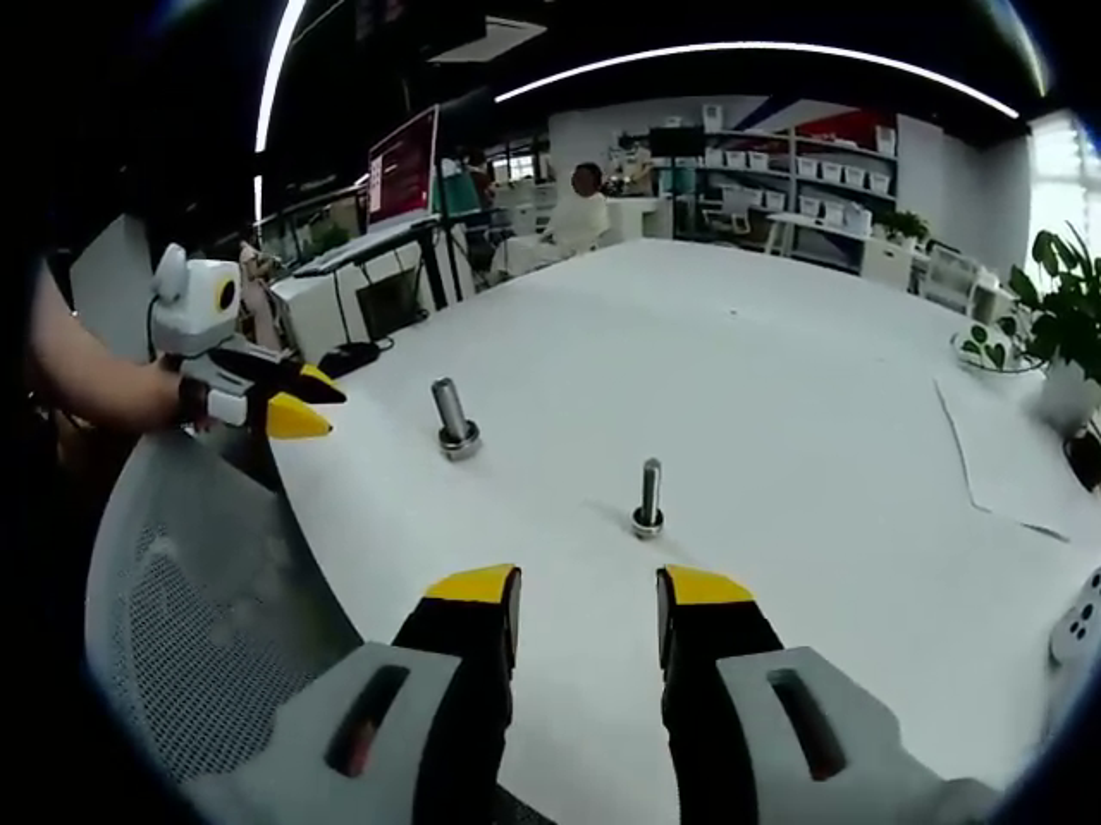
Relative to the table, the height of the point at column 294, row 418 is 10.1 cm.
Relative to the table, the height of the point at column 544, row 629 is 0.0 cm.
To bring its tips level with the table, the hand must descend 7.9 cm.
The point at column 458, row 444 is 1.5 cm above the table.
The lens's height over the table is 19.8 cm.
